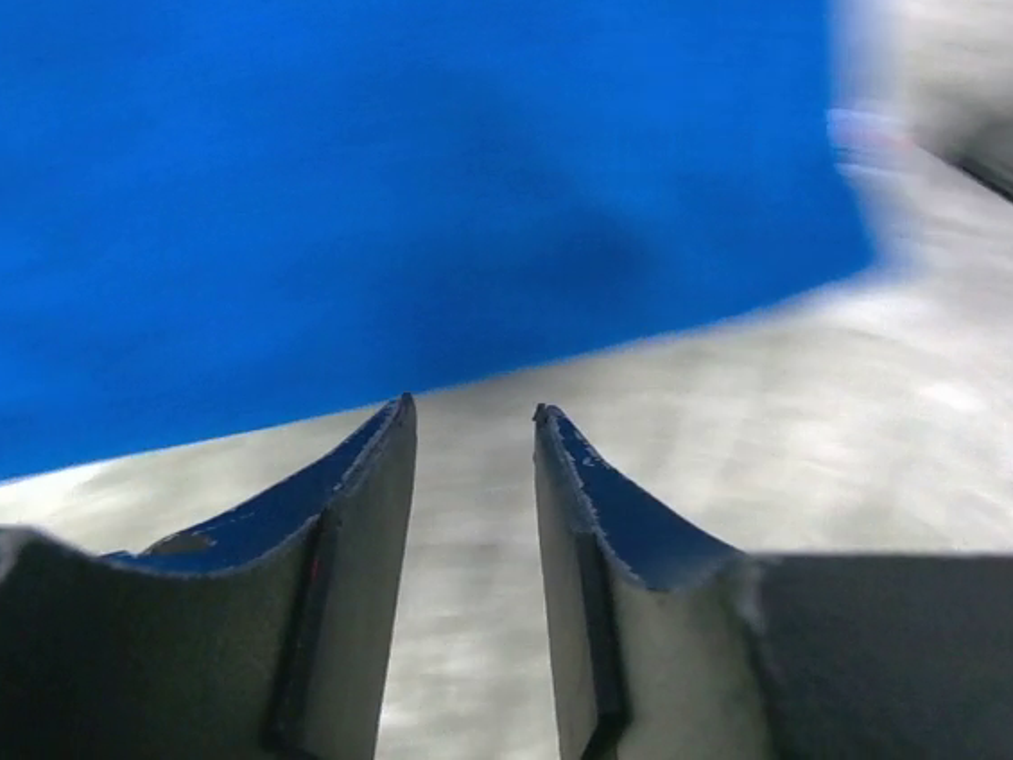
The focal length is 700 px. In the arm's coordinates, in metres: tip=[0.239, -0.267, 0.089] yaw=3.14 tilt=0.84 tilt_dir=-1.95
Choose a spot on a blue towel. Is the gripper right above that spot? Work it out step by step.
Blue towel: pixel (278, 160)
Where the gripper would land: (394, 365)
Gap right in the picture ≈ -0.032 m
Gap up in the picture ≈ 0.059 m
Picture right, in the arm's axes = (cos(yaw), sin(yaw)) = (cos(3.14), sin(3.14)) = (-1.000, 0.002)
Picture up, in the arm's axes = (-sin(yaw), cos(yaw)) = (-0.002, -1.000)
Move = gap right * picture right + gap up * picture up = -0.032 * (-1.000, 0.002) + 0.059 * (-0.002, -1.000) = (0.032, -0.059) m
Goal = tip + move = (0.239, -0.267) + (0.032, -0.059) = (0.271, -0.326) m
Length of the move = sqrt(0.032^2 + (-0.059)^2) = 0.067 m
Lined up (within 0.02 m)? 0.067 >= 0.02, so no
